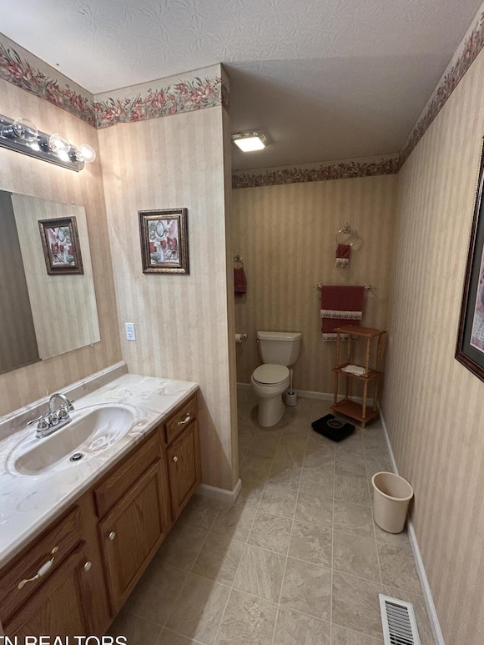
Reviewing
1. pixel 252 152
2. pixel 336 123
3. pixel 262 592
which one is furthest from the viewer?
pixel 252 152

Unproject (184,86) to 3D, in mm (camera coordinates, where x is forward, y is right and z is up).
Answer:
(1481, -300, 1224)

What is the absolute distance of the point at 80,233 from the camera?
162 cm

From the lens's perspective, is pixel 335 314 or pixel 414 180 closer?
pixel 414 180

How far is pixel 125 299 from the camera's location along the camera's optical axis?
1.85 m

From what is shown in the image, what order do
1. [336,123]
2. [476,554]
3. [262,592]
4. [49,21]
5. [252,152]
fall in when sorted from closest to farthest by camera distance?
[476,554]
[49,21]
[262,592]
[336,123]
[252,152]

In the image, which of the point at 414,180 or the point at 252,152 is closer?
the point at 414,180

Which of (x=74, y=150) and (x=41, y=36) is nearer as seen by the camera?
(x=41, y=36)

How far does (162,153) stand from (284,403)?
2587 millimetres

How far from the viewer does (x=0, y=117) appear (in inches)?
46.1

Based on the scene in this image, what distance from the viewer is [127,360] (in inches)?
76.2

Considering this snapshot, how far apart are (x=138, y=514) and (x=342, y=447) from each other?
1759 millimetres

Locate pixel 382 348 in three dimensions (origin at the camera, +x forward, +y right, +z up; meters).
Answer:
(2.85, 1.40, -0.25)

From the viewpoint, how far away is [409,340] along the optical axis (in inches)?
76.7

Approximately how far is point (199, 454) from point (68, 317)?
3.76 ft

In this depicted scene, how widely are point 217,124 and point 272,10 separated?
48 cm

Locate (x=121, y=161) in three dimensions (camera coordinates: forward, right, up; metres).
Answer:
(1.68, -0.70, 0.94)

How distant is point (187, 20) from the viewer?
1.13 m

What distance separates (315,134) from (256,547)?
9.10 ft

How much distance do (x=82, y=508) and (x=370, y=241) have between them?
288cm

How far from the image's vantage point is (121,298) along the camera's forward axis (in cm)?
186

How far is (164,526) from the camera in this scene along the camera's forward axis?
1.52 metres

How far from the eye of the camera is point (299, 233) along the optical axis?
2.96 metres
